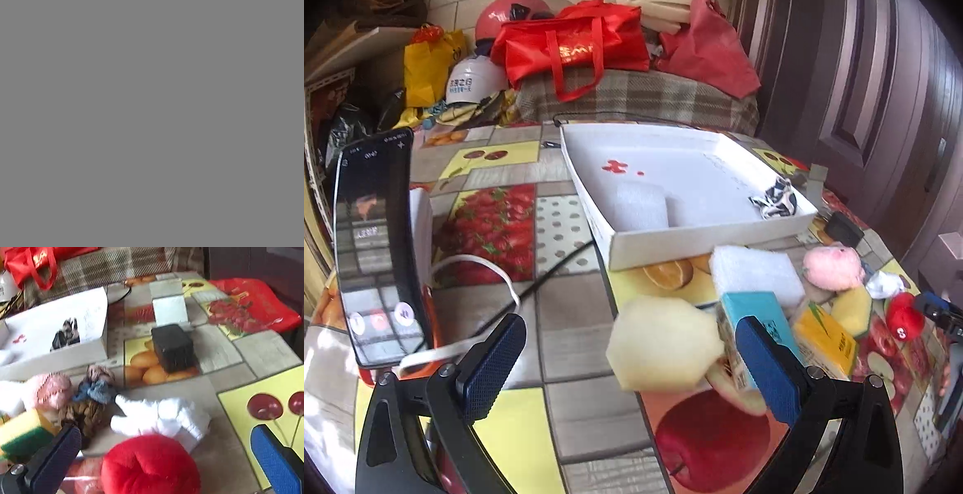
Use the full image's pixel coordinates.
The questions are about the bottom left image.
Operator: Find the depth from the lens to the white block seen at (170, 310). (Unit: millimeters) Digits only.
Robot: 341
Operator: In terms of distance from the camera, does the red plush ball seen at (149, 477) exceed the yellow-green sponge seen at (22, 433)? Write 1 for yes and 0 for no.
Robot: 0
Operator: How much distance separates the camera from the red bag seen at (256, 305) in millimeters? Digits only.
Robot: 563
